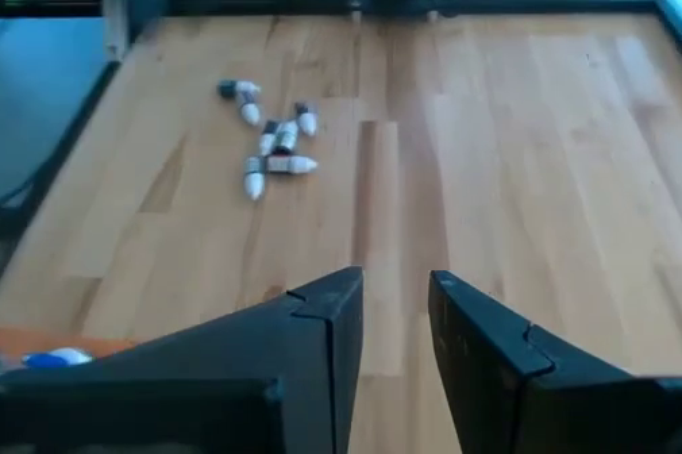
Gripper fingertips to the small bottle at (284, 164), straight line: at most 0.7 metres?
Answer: Yep.
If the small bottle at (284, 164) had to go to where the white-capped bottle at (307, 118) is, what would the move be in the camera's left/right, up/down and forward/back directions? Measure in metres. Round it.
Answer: right by 0.02, up by 0.05, forward by 0.04
